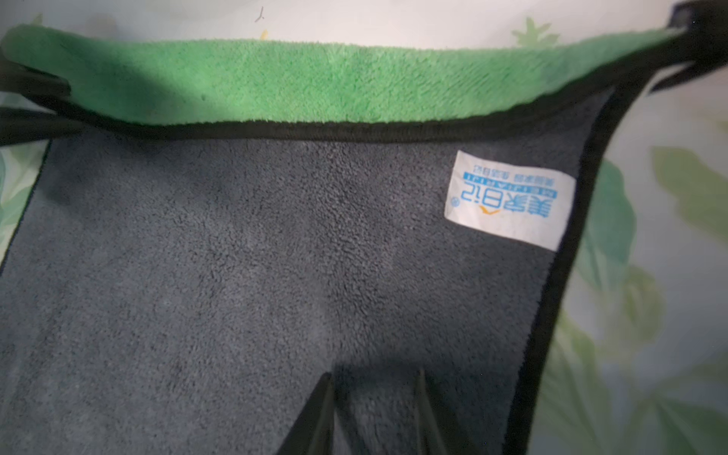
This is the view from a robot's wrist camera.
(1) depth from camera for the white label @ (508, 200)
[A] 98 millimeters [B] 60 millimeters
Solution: A
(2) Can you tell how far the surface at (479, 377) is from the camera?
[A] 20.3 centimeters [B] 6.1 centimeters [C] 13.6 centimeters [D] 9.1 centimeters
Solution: D
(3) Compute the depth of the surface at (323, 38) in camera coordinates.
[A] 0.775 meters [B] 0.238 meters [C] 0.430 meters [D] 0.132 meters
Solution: D
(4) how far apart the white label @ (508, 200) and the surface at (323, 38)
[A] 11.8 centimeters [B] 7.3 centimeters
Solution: A
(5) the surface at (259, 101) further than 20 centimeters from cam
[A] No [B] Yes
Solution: A
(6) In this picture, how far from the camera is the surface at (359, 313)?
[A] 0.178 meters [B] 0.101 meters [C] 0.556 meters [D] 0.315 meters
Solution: B
